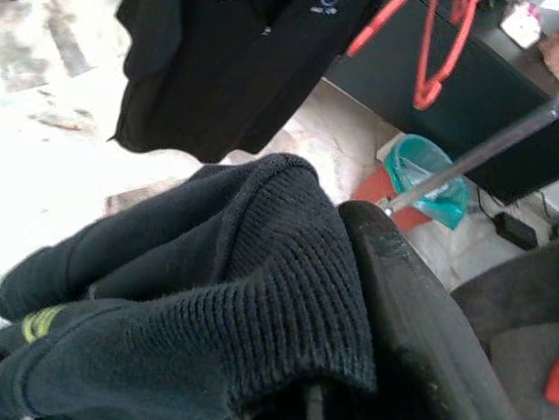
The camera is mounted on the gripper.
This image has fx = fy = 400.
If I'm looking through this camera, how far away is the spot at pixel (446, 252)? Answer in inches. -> Its depth is about 54.3 inches.
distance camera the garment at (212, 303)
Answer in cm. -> I'd say 6.1 centimetres.
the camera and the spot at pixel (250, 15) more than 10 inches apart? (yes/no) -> yes
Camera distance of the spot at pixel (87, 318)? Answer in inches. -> Depth: 3.4 inches.
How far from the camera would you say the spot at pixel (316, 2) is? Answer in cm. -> I'd say 55.7 centimetres.
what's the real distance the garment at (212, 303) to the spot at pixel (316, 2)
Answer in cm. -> About 59.0 centimetres apart.
